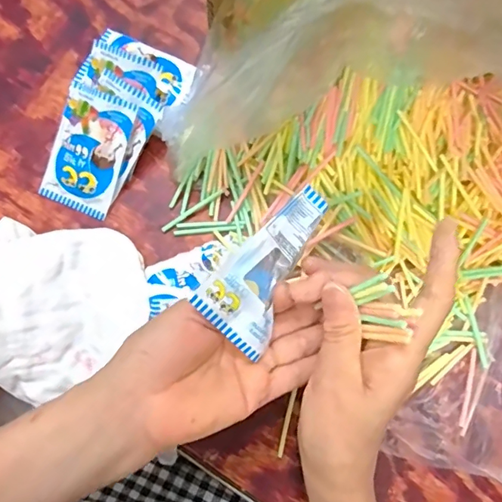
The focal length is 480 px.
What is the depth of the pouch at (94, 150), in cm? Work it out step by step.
Endpoints: (108, 93), (73, 209)
Real size ≈ 10.4 cm
Size in the image = √((108 - 73)² + (209 - 93)²) = 121 px
Depth = focal length · real size / size in the image = 480 · 10.4 / 121 = 41.3 cm
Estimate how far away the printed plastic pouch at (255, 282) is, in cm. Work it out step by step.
Endpoints: (327, 203), (213, 327)
Real size ≈ 10.1 cm
Size in the image = √((327 - 213)² + (327 - 203)²) = 168 px
Depth = focal length · real size / size in the image = 480 · 10.1 / 168 = 28.9 cm
